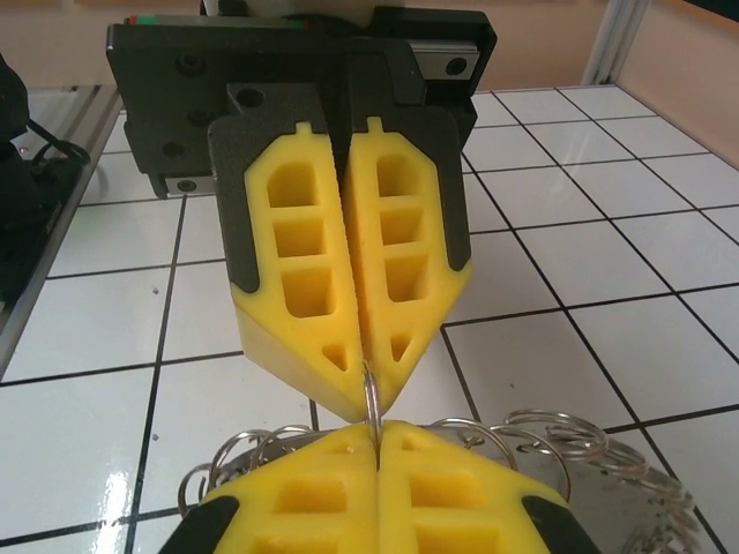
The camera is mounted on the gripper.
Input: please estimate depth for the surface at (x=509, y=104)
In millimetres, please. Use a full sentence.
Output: The depth of the surface at (x=509, y=104) is 618 millimetres.
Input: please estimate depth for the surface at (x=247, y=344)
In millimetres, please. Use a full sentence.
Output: The depth of the surface at (x=247, y=344) is 106 millimetres.
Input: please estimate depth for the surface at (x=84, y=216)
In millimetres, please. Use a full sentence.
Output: The depth of the surface at (x=84, y=216) is 418 millimetres.
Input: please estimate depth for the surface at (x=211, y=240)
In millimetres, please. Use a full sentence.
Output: The depth of the surface at (x=211, y=240) is 398 millimetres.
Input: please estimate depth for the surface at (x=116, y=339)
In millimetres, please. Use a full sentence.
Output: The depth of the surface at (x=116, y=339) is 320 millimetres.
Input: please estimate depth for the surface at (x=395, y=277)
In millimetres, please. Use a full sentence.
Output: The depth of the surface at (x=395, y=277) is 107 millimetres.
